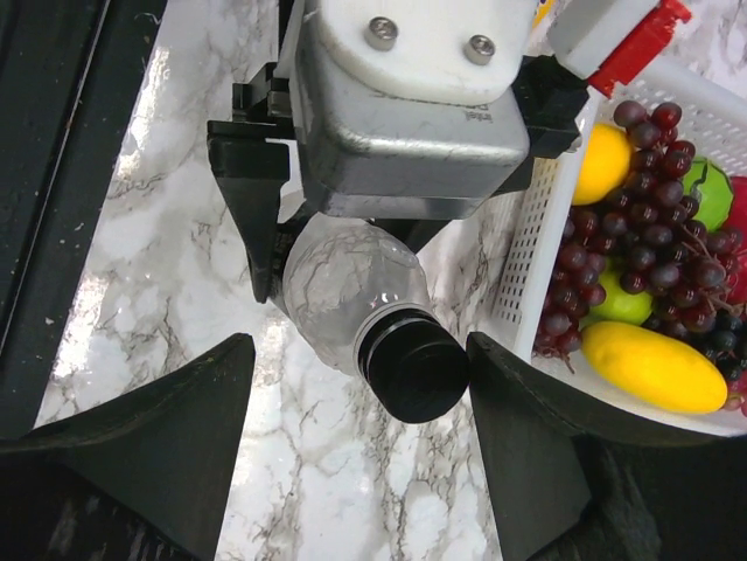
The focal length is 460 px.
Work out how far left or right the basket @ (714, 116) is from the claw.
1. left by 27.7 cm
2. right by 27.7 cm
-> 2
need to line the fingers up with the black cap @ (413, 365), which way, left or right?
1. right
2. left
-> 1
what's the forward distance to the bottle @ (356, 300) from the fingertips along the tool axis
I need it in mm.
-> 16 mm
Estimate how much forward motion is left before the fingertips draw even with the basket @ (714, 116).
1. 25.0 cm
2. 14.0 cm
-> 1
